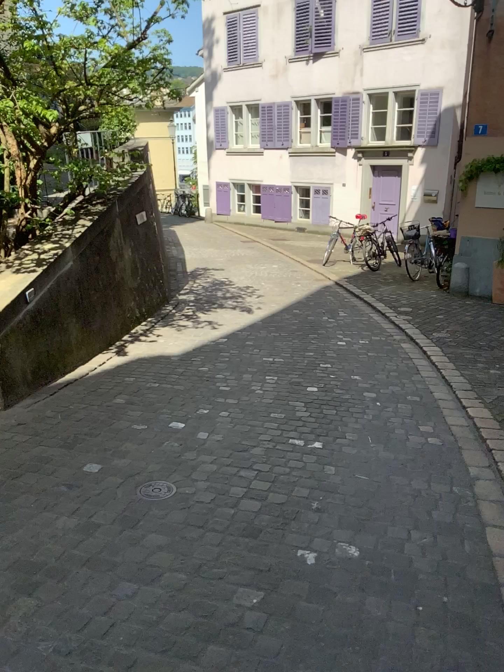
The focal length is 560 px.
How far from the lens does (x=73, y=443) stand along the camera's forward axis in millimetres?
3197

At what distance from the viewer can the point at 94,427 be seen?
3.44 m

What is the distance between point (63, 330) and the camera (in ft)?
14.7

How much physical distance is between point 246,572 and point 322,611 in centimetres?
33

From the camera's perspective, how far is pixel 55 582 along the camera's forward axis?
2033 millimetres

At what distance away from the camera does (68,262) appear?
455 centimetres

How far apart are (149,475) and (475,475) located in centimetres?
175

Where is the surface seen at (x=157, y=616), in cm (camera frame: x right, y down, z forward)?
(-32, 95, 188)

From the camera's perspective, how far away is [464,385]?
459 cm

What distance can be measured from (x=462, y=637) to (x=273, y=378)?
2904 mm

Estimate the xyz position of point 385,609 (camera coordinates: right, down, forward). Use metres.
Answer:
(0.47, 0.97, 1.97)

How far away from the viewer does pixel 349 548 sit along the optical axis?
231 cm

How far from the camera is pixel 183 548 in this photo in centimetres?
226

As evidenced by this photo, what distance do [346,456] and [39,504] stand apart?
5.44 ft

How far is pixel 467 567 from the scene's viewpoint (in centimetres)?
222

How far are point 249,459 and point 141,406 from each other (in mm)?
1057

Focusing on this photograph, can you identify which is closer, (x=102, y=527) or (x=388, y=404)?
(x=102, y=527)

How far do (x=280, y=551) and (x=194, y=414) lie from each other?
1602 millimetres

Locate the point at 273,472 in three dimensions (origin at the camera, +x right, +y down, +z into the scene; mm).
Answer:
(107, 740, 2979)
